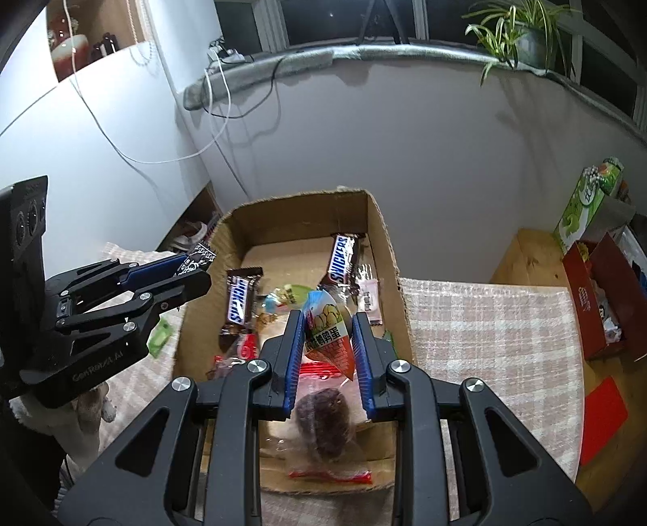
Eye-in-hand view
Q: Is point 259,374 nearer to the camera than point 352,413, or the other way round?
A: point 259,374
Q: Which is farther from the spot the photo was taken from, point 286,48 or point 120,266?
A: point 286,48
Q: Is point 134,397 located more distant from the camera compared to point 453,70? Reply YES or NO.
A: NO
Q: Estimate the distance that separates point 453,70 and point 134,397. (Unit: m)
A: 0.702
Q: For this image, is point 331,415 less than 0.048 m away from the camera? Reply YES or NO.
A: NO
